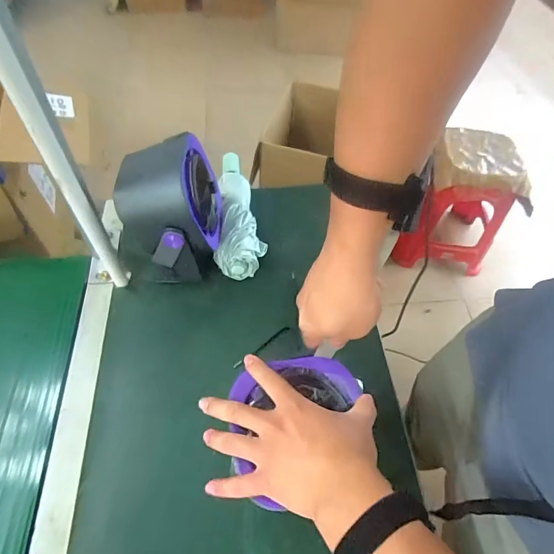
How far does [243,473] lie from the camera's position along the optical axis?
0.36 m

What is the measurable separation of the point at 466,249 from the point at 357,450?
59.67 inches

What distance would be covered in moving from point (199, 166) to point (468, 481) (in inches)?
22.45

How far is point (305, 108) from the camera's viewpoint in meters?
1.61

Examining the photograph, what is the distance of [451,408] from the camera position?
0.61 meters

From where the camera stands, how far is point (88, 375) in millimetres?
537

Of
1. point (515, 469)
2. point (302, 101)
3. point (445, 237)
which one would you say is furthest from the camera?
point (445, 237)

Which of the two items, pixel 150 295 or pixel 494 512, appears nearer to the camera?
pixel 494 512

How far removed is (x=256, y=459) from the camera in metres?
0.35

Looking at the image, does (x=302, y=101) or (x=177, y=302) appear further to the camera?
(x=302, y=101)

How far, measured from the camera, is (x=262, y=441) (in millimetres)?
352

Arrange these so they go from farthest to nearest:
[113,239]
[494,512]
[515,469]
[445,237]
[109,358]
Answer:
[445,237] > [113,239] > [109,358] > [494,512] > [515,469]

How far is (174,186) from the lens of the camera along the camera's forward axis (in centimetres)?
52.0

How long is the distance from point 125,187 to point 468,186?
1275 millimetres

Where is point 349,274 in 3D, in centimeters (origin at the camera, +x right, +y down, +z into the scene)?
(5.5, -0.2, 29.7)

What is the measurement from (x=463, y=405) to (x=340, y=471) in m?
0.33

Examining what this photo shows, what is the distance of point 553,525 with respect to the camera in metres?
0.39

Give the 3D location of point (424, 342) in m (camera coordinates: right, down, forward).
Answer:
(0.598, 0.266, 1.575)

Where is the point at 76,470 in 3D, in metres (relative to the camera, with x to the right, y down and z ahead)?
(-0.245, 0.237, 0.474)

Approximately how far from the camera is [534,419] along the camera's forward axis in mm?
362

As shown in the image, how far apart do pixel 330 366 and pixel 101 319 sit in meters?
0.35

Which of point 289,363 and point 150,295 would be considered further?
point 150,295

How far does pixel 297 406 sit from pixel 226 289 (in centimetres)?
29.1
